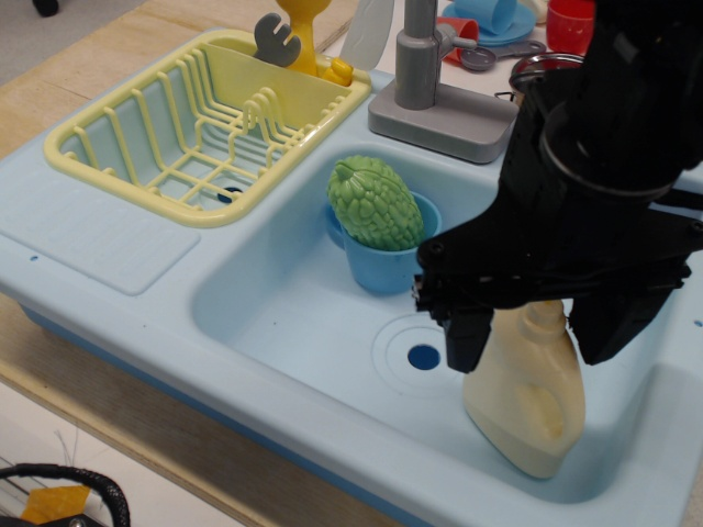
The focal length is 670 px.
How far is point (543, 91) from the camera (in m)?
0.203
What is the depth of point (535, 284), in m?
0.234
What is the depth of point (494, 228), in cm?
22.5
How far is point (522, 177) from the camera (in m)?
0.222
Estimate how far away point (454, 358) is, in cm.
24.9
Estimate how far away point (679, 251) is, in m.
0.225
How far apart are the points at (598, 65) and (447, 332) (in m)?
0.103
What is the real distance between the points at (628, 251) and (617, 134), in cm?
6.3
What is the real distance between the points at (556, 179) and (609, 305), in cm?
7.7
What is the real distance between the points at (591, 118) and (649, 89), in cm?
2.4
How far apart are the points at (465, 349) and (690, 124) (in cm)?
11.4
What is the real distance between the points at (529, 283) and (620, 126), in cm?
7.7
